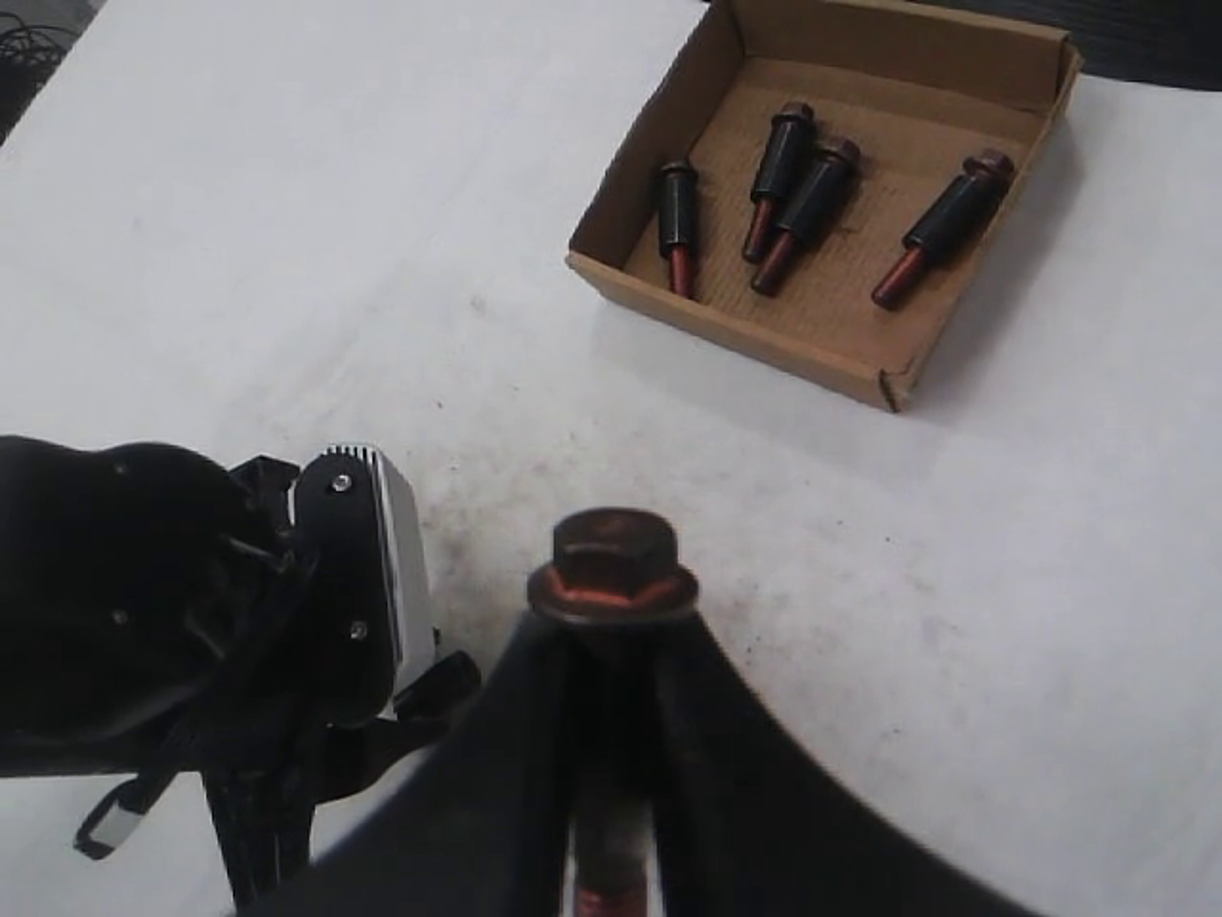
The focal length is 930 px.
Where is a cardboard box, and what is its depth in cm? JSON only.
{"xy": [927, 85], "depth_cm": 41.0}
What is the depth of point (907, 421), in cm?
36.6
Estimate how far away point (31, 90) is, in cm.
176.1
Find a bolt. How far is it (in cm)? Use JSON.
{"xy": [969, 201], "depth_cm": 36.9}
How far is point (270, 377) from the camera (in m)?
0.51
